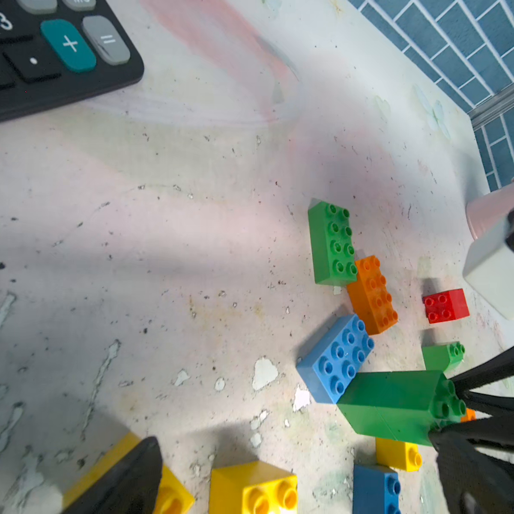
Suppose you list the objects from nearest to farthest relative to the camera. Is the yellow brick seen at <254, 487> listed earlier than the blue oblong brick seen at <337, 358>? Yes.
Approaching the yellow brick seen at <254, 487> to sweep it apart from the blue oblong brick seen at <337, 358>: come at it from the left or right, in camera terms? Right.
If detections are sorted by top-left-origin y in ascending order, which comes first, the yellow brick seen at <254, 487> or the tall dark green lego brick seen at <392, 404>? The tall dark green lego brick.
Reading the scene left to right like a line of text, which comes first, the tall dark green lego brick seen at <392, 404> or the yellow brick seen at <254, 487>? The yellow brick.
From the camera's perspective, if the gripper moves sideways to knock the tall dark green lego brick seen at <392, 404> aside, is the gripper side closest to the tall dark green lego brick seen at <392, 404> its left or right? Right.
